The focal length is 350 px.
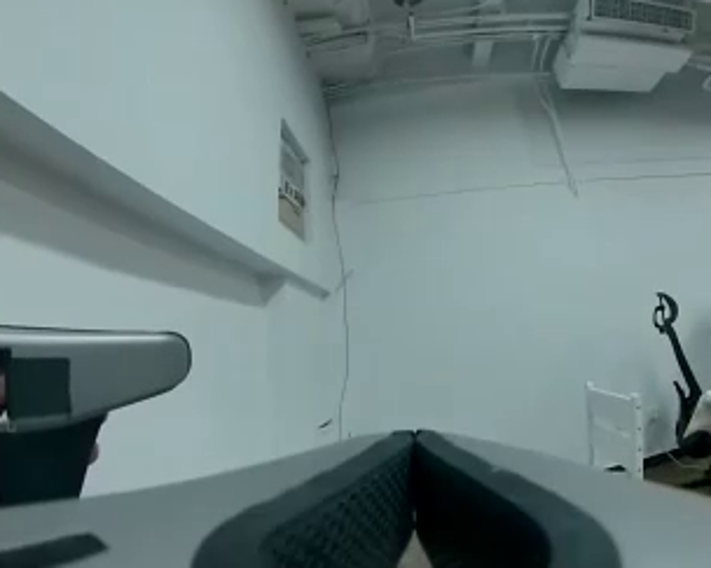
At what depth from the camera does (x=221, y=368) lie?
49.16 inches

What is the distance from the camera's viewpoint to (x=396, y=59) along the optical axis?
233.5 cm

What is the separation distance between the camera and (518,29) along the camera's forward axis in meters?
1.811

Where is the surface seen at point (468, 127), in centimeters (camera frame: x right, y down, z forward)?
(78.9, -112.8, 229.6)

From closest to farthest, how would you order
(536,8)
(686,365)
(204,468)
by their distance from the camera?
(204,468) → (686,365) → (536,8)

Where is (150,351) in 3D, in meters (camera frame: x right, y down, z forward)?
(-0.087, 0.029, 0.144)

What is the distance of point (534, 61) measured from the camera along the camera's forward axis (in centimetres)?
210.4

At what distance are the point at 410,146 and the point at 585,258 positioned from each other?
143.4 centimetres

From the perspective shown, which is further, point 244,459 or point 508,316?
point 508,316

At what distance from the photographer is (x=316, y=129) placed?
7.085 feet

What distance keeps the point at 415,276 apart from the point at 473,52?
66.36 inches

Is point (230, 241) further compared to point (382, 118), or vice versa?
point (382, 118)

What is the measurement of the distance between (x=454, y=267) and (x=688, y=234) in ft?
5.817

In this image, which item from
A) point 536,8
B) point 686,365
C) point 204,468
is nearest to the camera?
point 204,468

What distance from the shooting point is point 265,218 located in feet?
4.468

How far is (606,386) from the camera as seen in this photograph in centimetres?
183.6

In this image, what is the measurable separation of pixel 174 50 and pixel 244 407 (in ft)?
3.998

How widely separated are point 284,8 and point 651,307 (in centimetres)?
289.3

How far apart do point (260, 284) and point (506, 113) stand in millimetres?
2067

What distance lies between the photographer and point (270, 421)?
1.514 meters

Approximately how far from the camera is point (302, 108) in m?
1.892

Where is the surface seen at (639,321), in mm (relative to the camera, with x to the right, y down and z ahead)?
(1825, 270, 1846)

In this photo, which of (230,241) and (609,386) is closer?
(230,241)
